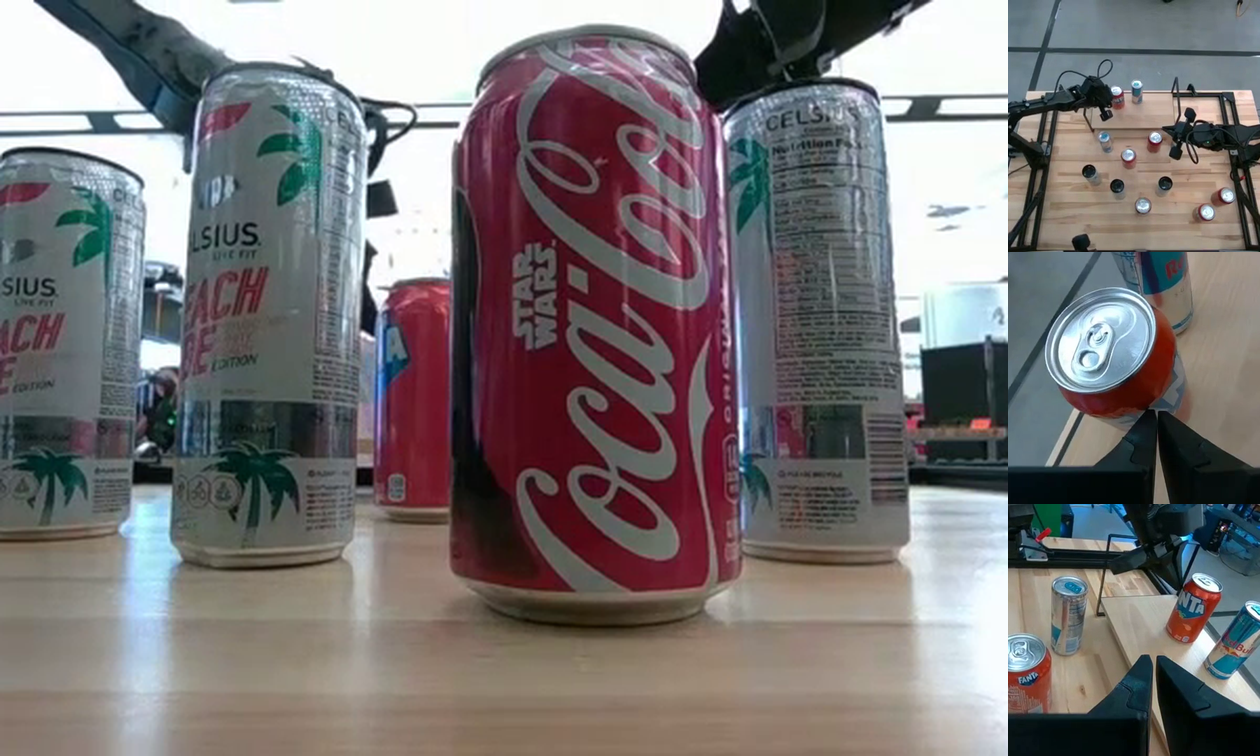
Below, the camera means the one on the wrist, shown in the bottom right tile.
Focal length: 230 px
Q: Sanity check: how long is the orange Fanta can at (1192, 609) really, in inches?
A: 5.2
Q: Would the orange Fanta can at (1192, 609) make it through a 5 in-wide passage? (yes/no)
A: yes
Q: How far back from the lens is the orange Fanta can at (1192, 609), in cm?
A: 39.5
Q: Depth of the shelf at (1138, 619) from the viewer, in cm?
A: 46.2
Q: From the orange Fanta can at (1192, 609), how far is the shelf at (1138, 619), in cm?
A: 11.5
